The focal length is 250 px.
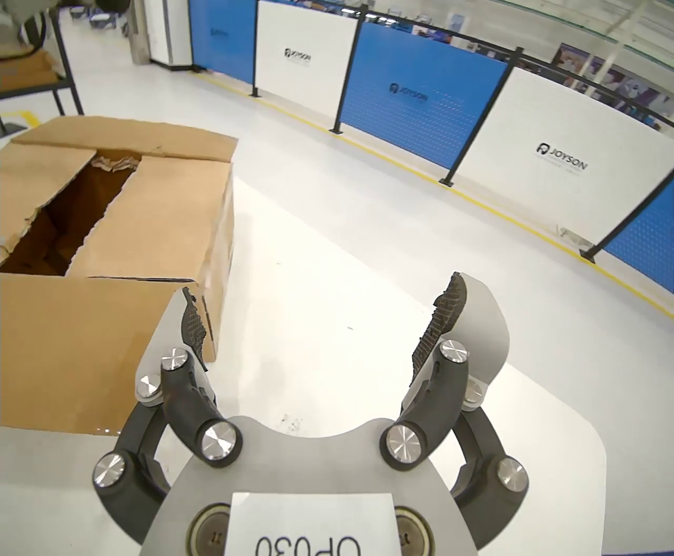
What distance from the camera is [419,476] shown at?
0.184ft

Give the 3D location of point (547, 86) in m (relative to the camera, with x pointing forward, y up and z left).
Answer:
(1.688, 1.394, -1.706)

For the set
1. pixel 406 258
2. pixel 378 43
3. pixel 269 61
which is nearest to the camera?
pixel 406 258

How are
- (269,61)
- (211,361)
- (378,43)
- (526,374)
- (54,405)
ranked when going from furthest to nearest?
1. (269,61)
2. (378,43)
3. (526,374)
4. (211,361)
5. (54,405)

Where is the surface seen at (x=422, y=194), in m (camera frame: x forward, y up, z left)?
(2.200, 0.693, -0.896)

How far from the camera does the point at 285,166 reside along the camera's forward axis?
81.40 inches

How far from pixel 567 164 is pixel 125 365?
283.2 cm

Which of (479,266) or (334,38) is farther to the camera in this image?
(334,38)

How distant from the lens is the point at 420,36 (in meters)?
2.022

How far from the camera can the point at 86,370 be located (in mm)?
219

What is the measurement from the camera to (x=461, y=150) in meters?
2.273

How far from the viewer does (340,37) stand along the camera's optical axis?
238.8 cm

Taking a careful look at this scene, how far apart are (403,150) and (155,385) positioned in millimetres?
3146

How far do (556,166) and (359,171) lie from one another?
63.66 inches

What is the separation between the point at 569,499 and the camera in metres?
0.288

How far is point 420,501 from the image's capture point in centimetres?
5.3

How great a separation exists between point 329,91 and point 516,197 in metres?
2.215

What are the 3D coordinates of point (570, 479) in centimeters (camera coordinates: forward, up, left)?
(30.4, -28.3, -34.5)

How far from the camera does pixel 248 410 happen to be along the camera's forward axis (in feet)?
1.002

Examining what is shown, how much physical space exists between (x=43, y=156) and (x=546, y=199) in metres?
2.917

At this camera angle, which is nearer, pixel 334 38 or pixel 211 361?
pixel 211 361

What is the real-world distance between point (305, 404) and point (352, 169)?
2244 mm
